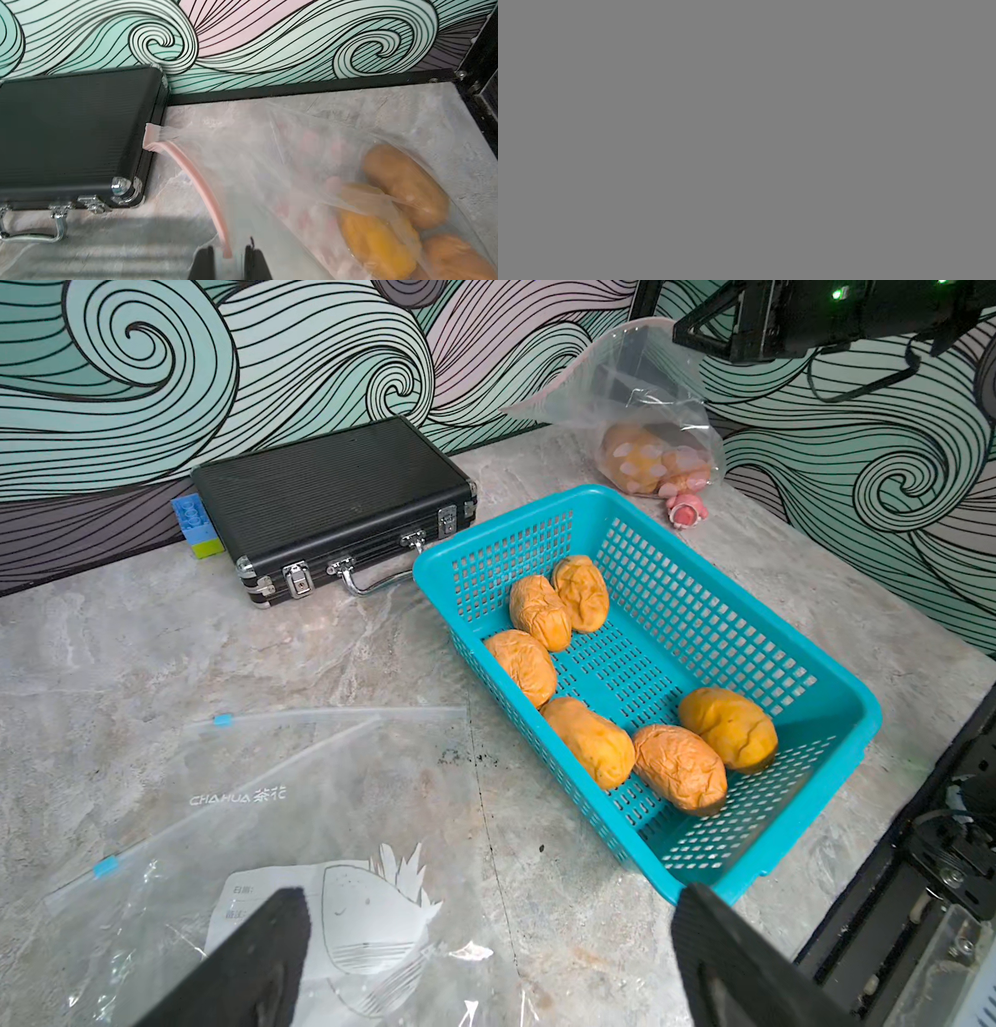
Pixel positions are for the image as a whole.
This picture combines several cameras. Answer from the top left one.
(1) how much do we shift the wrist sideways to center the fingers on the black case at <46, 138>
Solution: Left 26.4 centimetres.
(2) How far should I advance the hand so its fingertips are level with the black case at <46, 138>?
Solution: 26.0 centimetres.
